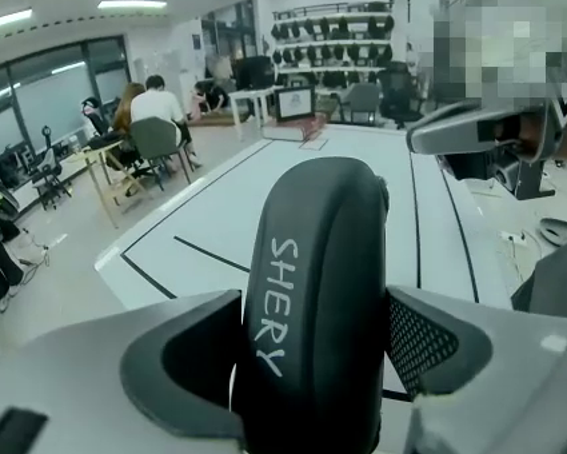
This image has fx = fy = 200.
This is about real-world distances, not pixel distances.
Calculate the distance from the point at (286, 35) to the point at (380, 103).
Around 1.97 m
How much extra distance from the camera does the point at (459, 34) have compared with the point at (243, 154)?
Around 1.11 m
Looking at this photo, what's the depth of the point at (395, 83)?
Around 2.09 m
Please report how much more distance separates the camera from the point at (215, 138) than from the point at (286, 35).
Around 1.05 m
